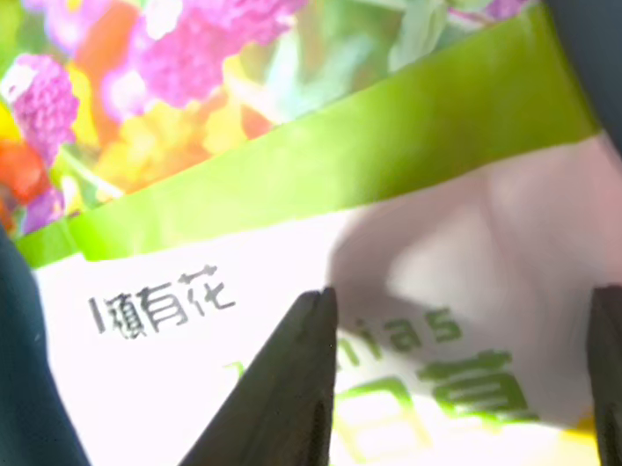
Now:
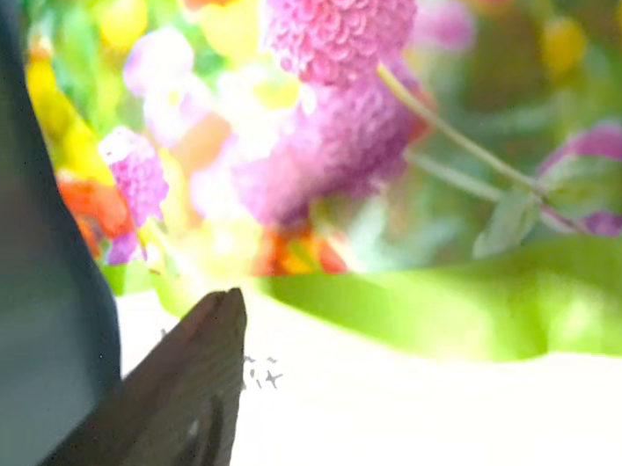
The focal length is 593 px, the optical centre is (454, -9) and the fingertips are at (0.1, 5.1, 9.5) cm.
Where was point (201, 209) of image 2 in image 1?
[115, 114]
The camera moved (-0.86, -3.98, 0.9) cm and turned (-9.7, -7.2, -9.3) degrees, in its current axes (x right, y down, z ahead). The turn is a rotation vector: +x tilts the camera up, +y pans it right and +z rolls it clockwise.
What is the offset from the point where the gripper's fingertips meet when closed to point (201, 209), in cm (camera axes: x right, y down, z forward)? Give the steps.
In image 1: (115, 114)
Lens distortion: small
Without the rotation = (115, 114) rotated by (9.7, 7.2, 9.3) degrees = (205, -38)
Parallax in y = -38 − 209 = -247 px
Pixels from centre = -38 − (-9) = -29 px
Depth = (focal length × move down − pixels from centre × move ahead) ÷ parallax = (593 × (-3.98) − (-29) × 0.9) ÷ (-247) = (-2360.14 − (-26.1)) ÷ (-247) = -2334.04 ÷ (-247) = 9.4 cm
Right of the camera ≈ -4.0 cm
Down from the camera ≈ 3.2 cm
From the fingertips = (right, down, depth) − fingertips = (-4.0, 3.2, 9.4) − (0.1, 5.1, 9.5) = (-4.1, -1.9, -0.1) cm
Between the fingers? maybe
